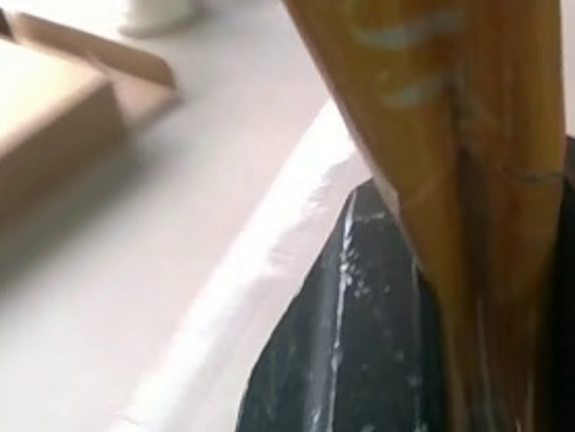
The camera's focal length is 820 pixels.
Input: How far apart are pixel <449, 197> and pixel <11, 106> in real space, point to point? Reply in plain English.
Output: distance from pixel <449, 197> to pixel <11, 106> is roughly 39.3 cm
Input: How far apart are pixel <67, 122> and pixel <530, 213> in real space, point to point? Reply in plain English.
Output: distance from pixel <67, 122> to pixel <530, 213> is roughly 38.3 cm
Input: How far apart are pixel <224, 27> and pixel <23, 373> in real space, point to point? Reply in plain English.
Output: distance from pixel <224, 27> to pixel <23, 373> is roughly 27.6 cm
Input: Work out how far pixel <164, 203> is from the camera's viewpoint. Reply in plain English.
Output: The depth of pixel <164, 203> is 40.8 cm.
Input: How far does pixel <224, 27> lie from the point of view of this shot? Reply in plain English.
Output: Looking through the camera, pixel <224, 27> is about 53.9 cm away.
